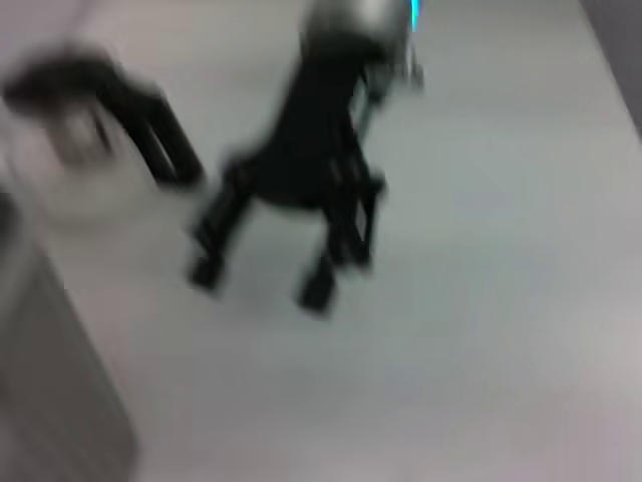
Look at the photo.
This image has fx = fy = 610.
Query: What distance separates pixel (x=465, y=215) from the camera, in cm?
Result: Approx. 49.5 cm.
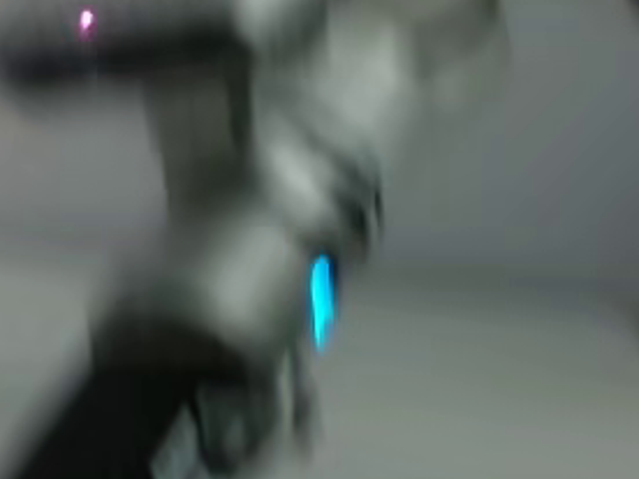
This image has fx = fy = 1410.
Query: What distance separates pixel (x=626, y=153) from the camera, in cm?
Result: Approx. 81.4 cm.
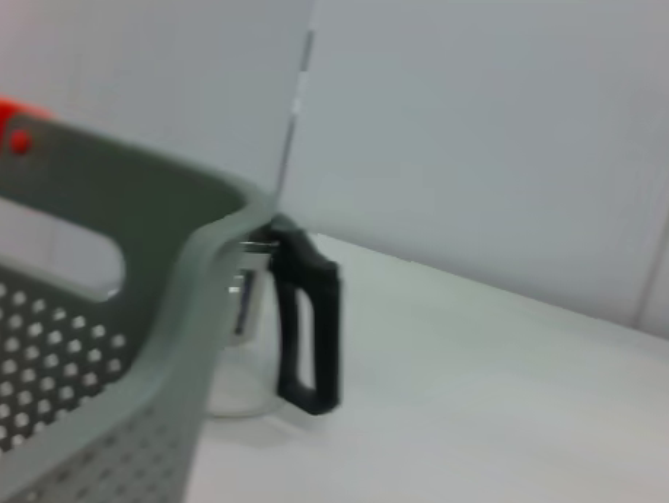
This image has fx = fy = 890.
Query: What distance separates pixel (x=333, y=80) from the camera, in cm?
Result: Approx. 90.2 cm.
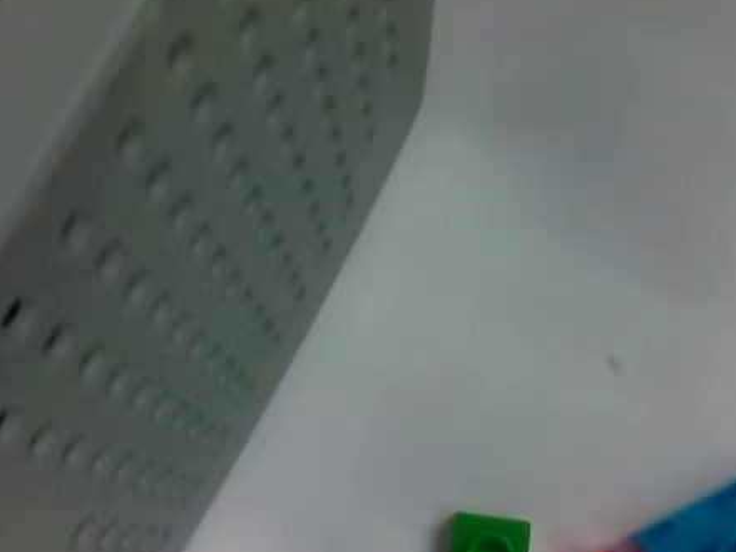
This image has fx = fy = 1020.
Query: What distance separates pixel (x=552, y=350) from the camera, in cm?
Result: Approx. 22.4 cm.
